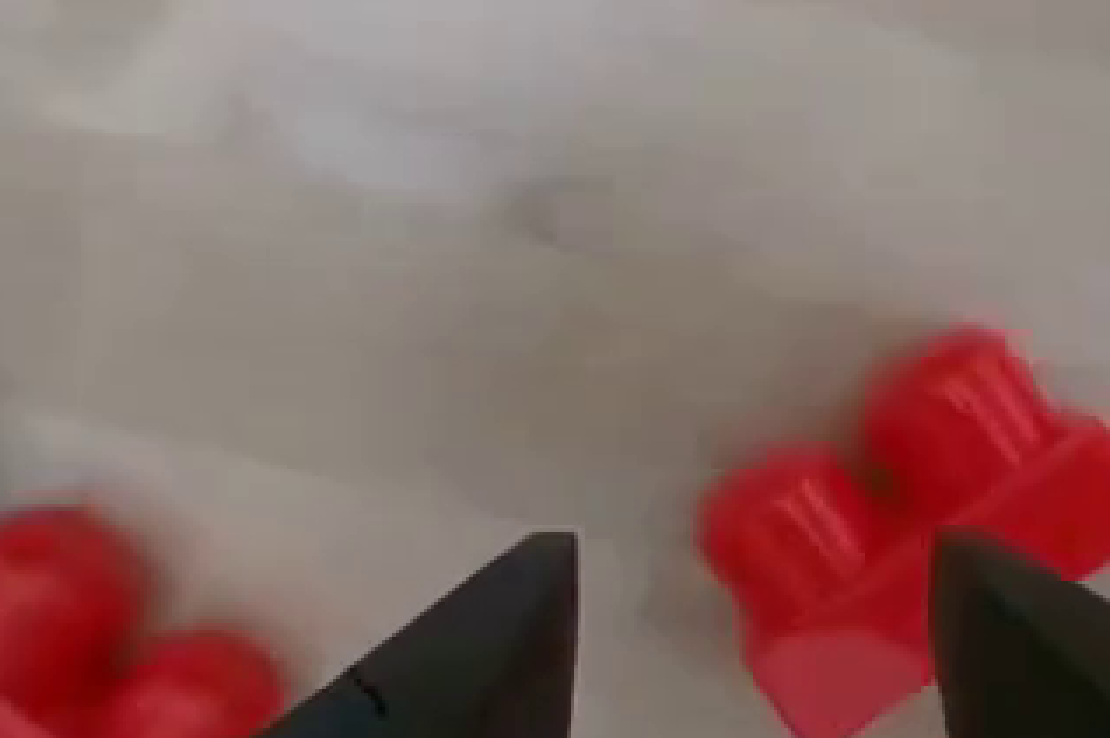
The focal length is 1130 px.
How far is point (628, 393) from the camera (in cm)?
19.5
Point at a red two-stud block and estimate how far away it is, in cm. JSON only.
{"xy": [996, 463], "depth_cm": 16.8}
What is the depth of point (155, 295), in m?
0.19
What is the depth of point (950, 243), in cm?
19.0
